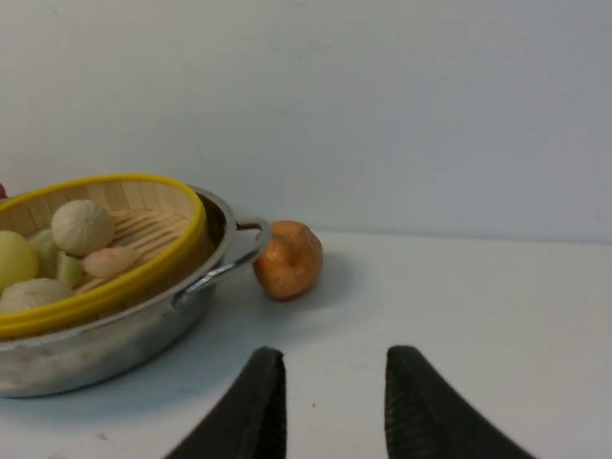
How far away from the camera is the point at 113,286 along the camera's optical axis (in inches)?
14.87

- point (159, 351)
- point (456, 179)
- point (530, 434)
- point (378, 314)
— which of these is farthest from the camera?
point (456, 179)

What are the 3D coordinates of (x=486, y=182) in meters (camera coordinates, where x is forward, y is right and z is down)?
(0.548, 0.172, -0.045)

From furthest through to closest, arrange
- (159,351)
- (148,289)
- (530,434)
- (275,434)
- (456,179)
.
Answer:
(456,179) → (159,351) → (148,289) → (530,434) → (275,434)

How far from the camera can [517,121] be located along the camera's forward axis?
0.514 m

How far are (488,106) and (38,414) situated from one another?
0.434 meters

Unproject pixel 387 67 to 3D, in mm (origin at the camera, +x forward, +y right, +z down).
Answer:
(520, 73, -145)

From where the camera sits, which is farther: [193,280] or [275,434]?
[193,280]

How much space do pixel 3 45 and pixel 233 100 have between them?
24.5cm

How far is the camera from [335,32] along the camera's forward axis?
518 mm

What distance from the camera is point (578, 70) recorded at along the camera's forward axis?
0.482 metres

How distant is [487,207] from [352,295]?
16.8 cm

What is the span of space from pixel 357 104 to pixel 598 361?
0.974 feet

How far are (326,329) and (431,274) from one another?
0.121 metres

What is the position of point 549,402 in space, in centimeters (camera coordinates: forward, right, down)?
(37.3, 15.8, 11.3)

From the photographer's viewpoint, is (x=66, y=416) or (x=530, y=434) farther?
(x=66, y=416)

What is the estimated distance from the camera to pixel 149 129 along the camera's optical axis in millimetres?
608

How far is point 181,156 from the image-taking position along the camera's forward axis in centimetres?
61.7

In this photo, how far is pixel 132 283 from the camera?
1.258 feet

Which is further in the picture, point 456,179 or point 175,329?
point 456,179

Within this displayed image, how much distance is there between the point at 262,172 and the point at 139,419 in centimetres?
29.1

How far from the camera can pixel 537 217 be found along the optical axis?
55.3 centimetres

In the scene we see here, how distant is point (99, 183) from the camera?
1.821 ft
